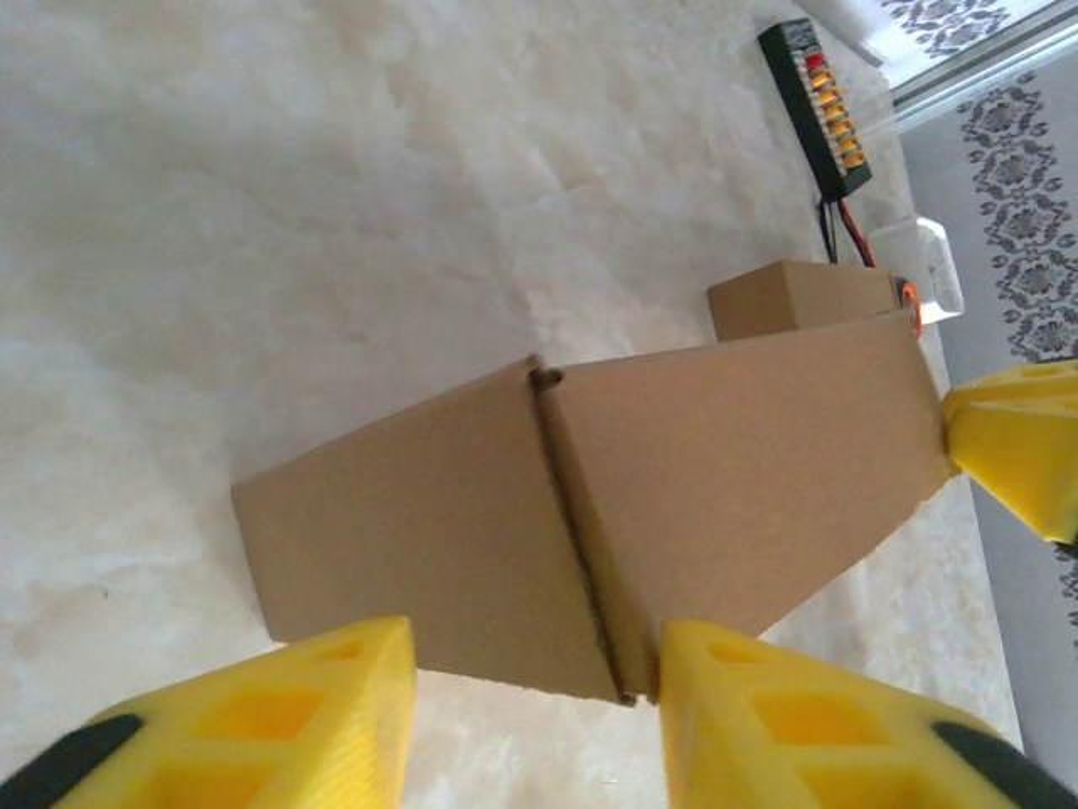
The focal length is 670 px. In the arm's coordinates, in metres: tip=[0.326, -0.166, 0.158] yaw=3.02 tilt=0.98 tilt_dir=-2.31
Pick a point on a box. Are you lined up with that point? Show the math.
Box: at (541, 513)
Spot straight below the gripper: (220, 625)
Offset right in the image ≈ 0.001 m
Offset up in the image ≈ 0.019 m
Image right, in the arm's axes = (cos(yaw), sin(yaw)) = (cos(3.02), sin(3.02)) = (-0.993, 0.121)
Image up, in the arm's axes = (-sin(yaw), cos(yaw)) = (-0.121, -0.993)
Move = offset right * image right + offset up * image up = 0.001 * (-0.993, 0.121) + 0.019 * (-0.121, -0.993) = (-0.003, -0.019) m
Goal = tip + move = (0.326, -0.166) + (-0.003, -0.019) = (0.323, -0.185) m
Distance to move = sqrt((-0.003)^2 + (-0.019)^2) = 0.019 m
Lined up (within 0.02 m)? 0.019 < 0.02, so yes
